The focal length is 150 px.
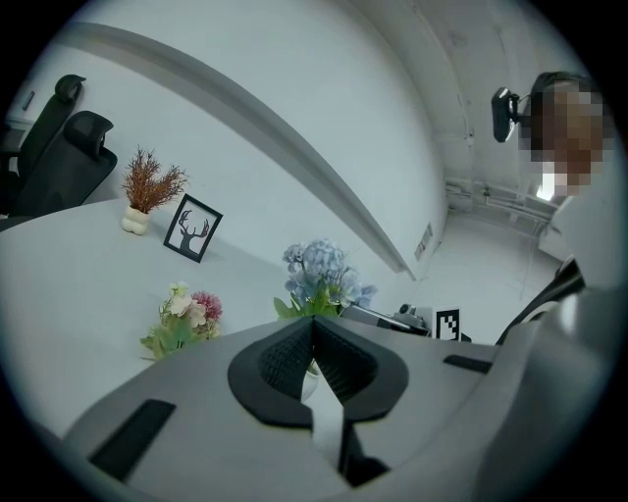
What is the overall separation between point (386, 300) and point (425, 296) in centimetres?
72.1

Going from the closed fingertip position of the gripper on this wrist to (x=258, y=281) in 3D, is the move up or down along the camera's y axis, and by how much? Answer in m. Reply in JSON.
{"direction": "down", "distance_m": 0.103}

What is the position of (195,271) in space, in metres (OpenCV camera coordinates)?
(-0.384, 0.078, 0.416)

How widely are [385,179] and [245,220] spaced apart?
1.07 m

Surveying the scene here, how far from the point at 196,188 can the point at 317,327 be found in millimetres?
886

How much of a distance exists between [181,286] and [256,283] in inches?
16.23

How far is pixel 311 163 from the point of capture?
864mm

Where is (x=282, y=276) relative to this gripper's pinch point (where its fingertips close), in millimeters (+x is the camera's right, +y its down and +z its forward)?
(-194, 126, 807)

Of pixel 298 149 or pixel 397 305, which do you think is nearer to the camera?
pixel 298 149

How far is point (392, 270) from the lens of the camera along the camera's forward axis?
1885 millimetres

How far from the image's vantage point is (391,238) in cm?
133.5

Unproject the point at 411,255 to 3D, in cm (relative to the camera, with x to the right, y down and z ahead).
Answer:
(131.2, 10.0, 172.4)

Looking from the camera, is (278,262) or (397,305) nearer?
(278,262)

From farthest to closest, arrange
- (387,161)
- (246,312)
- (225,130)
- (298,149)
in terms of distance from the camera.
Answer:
(387,161) > (298,149) > (225,130) > (246,312)

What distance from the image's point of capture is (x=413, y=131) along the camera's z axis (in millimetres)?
1060

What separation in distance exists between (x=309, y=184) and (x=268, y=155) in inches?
12.60

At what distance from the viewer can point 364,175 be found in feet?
3.09

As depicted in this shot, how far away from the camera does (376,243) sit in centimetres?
149.9

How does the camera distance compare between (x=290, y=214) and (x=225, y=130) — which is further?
(x=290, y=214)

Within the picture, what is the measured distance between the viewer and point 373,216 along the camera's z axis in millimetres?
1108

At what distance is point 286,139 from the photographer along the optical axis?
0.74 metres

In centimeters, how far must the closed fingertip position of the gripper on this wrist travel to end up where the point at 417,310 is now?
19.6

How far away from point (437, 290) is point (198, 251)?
115.82 inches

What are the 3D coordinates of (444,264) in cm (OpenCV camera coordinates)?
(226.4, 28.2, 202.7)

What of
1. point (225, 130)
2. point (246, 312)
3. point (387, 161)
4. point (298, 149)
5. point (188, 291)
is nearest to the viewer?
point (188, 291)

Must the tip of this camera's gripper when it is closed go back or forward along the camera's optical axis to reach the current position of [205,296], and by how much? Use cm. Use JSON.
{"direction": "forward", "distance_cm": 12.0}

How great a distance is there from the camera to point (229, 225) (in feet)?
2.55
